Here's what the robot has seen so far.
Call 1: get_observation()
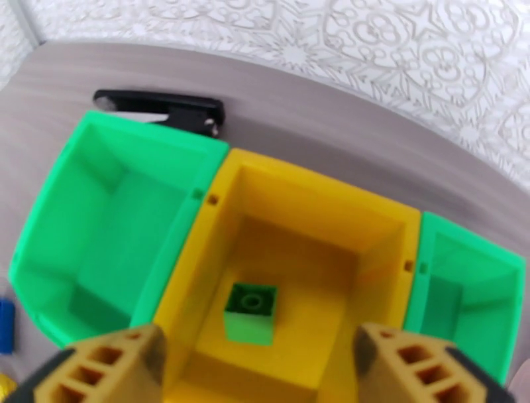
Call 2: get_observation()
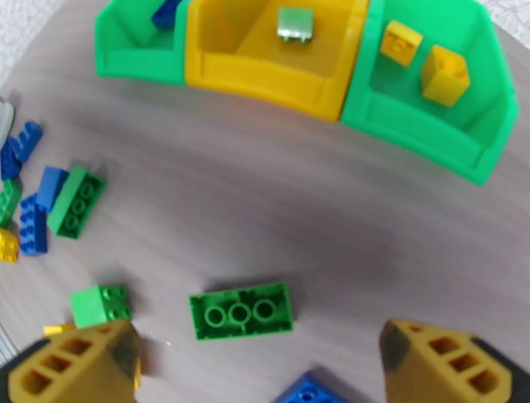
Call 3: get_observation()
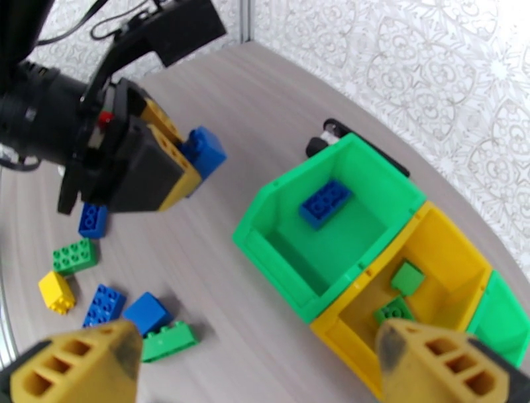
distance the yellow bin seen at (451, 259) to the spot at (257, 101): 40 cm
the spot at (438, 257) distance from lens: 28 cm
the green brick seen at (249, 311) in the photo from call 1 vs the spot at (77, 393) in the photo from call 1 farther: the green brick seen at (249, 311) in the photo from call 1
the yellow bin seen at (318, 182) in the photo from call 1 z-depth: 15 cm
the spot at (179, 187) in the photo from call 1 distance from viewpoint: 22 cm
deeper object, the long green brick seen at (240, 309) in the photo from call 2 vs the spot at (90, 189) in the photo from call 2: the spot at (90, 189) in the photo from call 2
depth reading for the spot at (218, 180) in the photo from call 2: 21 cm
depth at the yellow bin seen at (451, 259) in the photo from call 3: 26 cm
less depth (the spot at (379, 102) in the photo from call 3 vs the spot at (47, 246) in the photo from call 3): the spot at (47, 246) in the photo from call 3
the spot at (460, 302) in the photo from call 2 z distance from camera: 16 cm
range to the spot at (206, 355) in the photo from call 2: 18 cm
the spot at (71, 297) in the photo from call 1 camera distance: 19 cm
